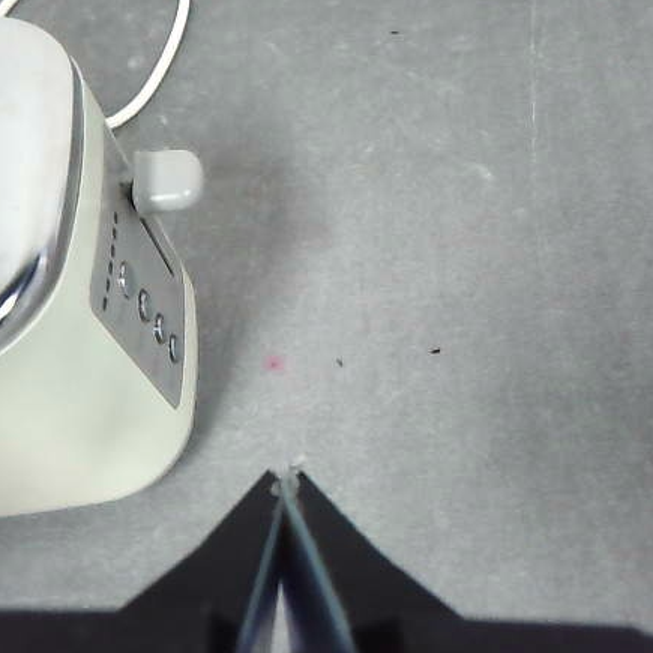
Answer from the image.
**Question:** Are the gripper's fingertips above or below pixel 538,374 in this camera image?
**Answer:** below

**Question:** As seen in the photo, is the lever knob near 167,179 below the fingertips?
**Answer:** no

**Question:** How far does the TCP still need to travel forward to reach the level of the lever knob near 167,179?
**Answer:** about 16.8 centimeters

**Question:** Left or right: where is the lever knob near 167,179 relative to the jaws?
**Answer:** left

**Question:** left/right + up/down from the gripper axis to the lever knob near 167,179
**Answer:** left: 5.2 centimeters / up: 3.9 centimeters

